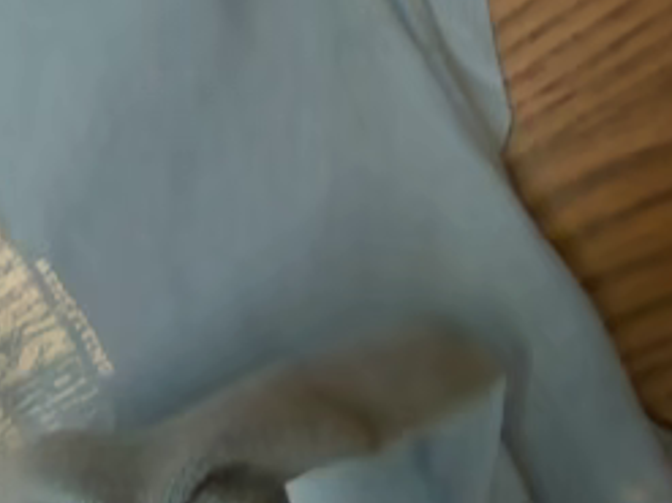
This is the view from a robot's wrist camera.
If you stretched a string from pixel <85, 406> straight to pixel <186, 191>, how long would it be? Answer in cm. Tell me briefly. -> It's about 6.1 cm.
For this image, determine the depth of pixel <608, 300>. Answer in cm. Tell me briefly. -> Its depth is about 19.8 cm.
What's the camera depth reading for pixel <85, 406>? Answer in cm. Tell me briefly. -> Roughly 21.9 cm.
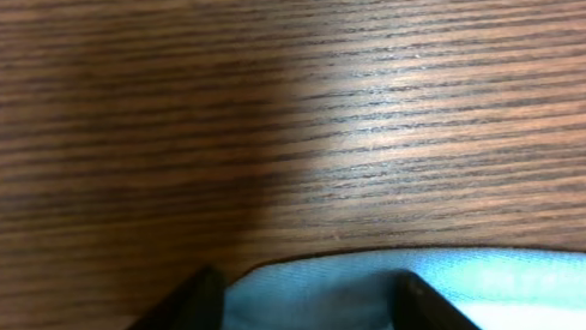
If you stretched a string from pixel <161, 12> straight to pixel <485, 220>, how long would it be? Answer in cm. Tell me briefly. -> It's about 9.6 cm.
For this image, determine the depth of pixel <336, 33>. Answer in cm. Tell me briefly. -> Its depth is about 9.3 cm.
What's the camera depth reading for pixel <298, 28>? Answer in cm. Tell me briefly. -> Roughly 9.3 cm.
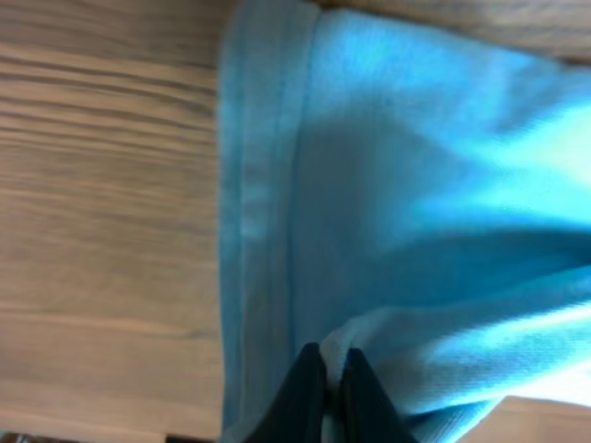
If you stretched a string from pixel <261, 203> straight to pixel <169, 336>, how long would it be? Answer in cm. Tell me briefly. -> It's about 14.9 cm.
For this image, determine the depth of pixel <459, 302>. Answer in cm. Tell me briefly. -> Its depth is about 15.3 cm.
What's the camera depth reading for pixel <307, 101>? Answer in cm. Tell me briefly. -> Roughly 12.5 cm.
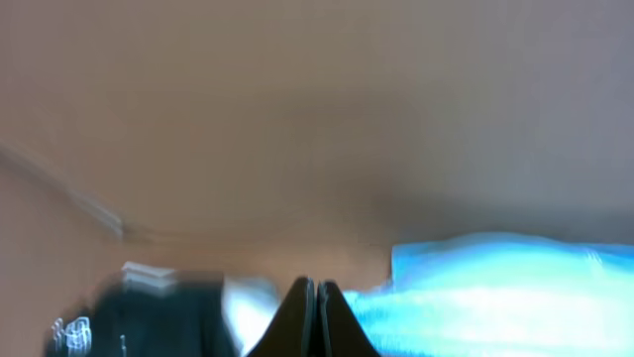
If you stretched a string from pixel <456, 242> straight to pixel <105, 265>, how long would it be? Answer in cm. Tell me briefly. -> It's about 63.8 cm.
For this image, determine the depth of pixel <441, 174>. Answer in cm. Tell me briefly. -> Its depth is about 33.8 cm.
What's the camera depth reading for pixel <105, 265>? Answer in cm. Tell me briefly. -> Roughly 61.5 cm.
